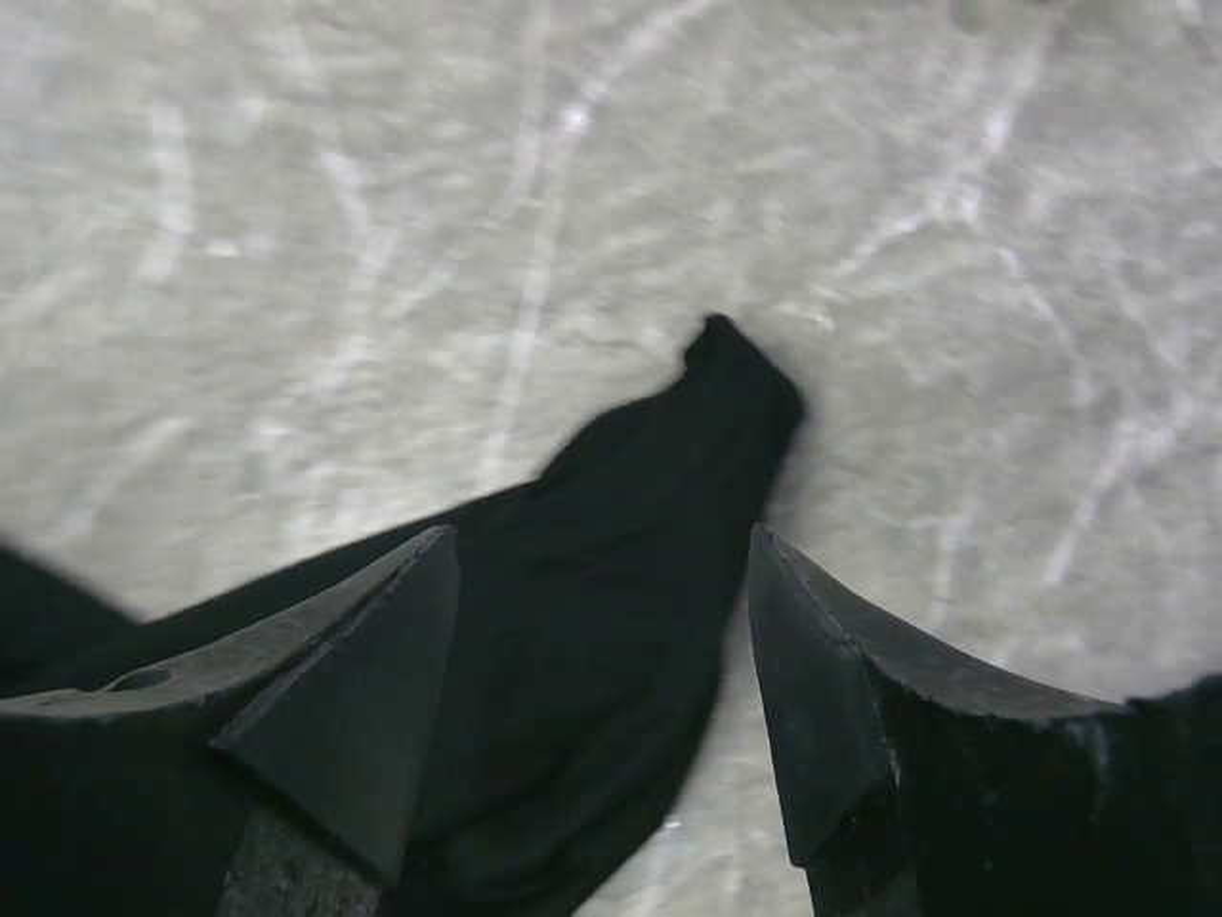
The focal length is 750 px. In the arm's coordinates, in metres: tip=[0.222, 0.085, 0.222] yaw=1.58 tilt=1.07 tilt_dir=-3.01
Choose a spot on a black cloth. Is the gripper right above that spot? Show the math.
Black cloth: pixel (604, 568)
Where the gripper would land: (705, 569)
Gap right in the image ≈ -0.042 m
Gap up in the image ≈ 0.001 m
Image right, in the arm's axes = (cos(yaw), sin(yaw)) = (cos(1.58), sin(1.58)) = (-0.009, 1.000)
Image up, in the arm's axes = (-sin(yaw), cos(yaw)) = (-1.000, -0.009)
Move = gap right × image right + gap up × image up = -0.042 × (-0.009, 1.000) + 0.001 × (-1.000, -0.009) = (-0.001, -0.042) m
Target = tip + move = (0.222, 0.085) + (-0.001, -0.042) = (0.221, 0.043) m
Length of the move = √((-0.001)² + (-0.042)²) = 0.042 m
Lined up (within 0.02 m)? 0.042 ≥ 0.02, so no
